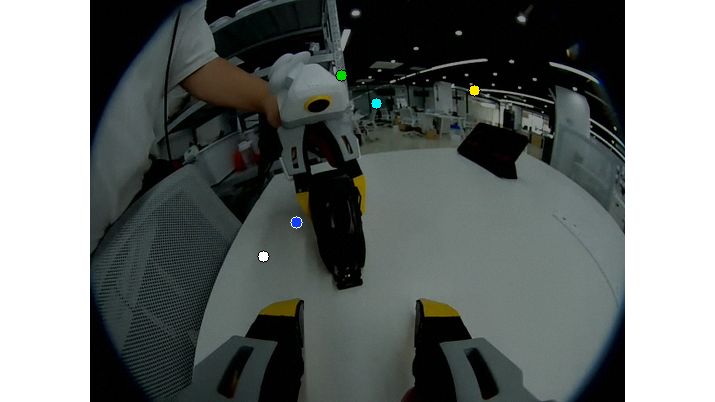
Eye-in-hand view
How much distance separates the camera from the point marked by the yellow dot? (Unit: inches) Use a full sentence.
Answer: The estimated depth of the point marked by the yellow dot from the camera is 146.9 in.
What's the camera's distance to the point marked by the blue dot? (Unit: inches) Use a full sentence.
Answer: The depth of the point marked by the blue dot is 10.6 in.
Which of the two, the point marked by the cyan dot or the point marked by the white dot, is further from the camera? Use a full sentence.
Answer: Measured from the camera, the farther of the point marked by the cyan dot and the point marked by the white dot is the point marked by the cyan dot.
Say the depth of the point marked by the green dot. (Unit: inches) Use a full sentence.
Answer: The point marked by the green dot has a depth from the camera of 28.9 in.
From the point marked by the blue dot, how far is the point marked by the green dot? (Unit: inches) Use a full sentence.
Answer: The distance from the point marked by the blue dot to the point marked by the green dot is 34.5 in.
